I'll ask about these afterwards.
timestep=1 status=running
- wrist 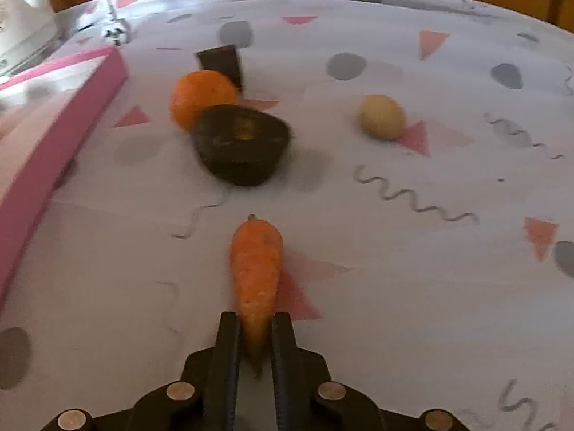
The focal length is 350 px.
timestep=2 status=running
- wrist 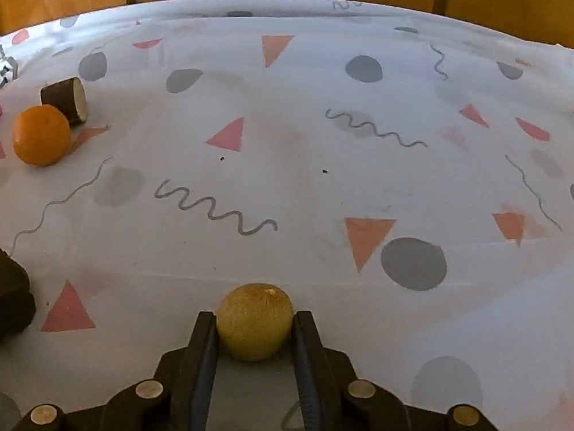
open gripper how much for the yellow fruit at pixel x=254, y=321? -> around 2.5 centimetres
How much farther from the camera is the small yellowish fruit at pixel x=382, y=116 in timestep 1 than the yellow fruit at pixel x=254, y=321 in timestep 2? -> 7.2 centimetres
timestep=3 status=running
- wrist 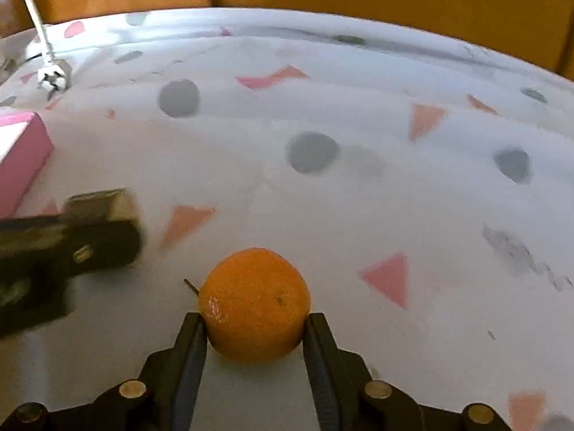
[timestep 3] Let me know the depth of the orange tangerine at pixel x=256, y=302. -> around 10.8 centimetres
